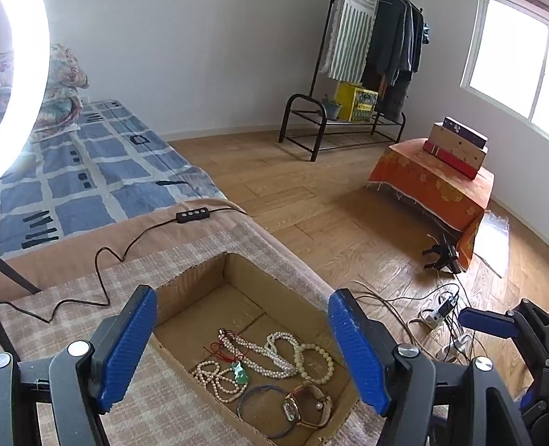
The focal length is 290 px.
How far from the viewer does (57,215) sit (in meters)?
0.477

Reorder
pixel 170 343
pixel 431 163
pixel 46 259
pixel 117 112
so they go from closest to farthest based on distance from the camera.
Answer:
pixel 170 343
pixel 46 259
pixel 117 112
pixel 431 163

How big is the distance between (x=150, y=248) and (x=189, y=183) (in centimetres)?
26.7

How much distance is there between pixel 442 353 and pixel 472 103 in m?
2.760

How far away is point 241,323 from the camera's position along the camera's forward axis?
0.379 metres

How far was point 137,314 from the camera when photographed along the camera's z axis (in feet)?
0.299

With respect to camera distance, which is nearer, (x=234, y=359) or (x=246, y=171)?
(x=234, y=359)

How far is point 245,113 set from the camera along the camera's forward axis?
1.907 meters

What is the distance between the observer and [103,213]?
51.9 cm

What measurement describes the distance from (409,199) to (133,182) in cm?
144.2

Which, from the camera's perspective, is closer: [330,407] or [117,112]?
[330,407]

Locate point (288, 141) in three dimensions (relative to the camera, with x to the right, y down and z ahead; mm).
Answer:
(109, -580, 2019)

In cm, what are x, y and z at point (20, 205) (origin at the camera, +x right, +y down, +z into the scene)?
(-56.5, -3.5, 46.2)

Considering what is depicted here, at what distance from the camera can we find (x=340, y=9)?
55.06 inches

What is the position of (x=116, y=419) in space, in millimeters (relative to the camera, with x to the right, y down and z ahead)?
(-165, 221, 228)

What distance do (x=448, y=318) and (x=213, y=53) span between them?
1.792 metres

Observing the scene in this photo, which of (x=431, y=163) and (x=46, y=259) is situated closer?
(x=46, y=259)

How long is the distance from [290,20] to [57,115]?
1.646 metres

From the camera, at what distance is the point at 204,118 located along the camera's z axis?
5.609 feet

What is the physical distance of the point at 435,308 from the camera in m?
0.964

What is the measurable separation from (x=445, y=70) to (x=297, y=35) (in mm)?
1807

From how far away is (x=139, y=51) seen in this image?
46.53 inches

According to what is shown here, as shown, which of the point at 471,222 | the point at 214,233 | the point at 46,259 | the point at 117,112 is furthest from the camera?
the point at 471,222
